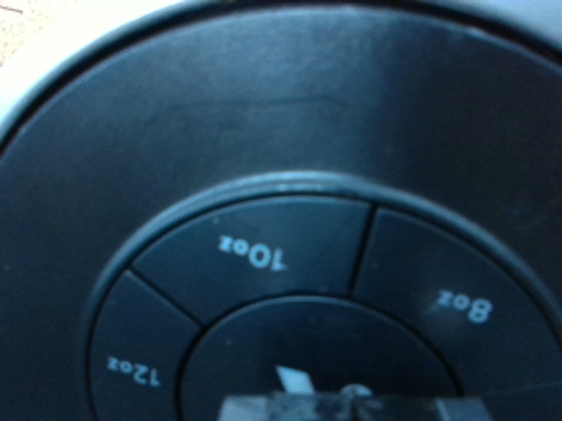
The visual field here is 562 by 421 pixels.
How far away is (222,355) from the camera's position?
0.073 metres

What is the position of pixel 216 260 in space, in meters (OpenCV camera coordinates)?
(-0.009, 0.006, 0.068)

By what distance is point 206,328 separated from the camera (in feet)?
0.237

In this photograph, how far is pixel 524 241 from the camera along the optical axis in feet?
0.202

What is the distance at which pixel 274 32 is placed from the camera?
2.26 inches

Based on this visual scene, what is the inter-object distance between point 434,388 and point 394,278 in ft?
0.056

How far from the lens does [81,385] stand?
79 millimetres

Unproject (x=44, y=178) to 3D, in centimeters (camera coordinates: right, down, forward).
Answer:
(-3.1, -0.4, 6.8)

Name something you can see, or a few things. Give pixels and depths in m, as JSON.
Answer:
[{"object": "round button panel", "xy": [264, 176], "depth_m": 0.063}]

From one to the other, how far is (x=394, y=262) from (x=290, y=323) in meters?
0.016

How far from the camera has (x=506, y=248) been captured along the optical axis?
0.204ft

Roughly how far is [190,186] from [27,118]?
2.2 centimetres

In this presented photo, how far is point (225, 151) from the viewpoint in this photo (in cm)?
6.3

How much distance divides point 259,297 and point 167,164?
0.020 m

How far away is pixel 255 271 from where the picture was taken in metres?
0.068
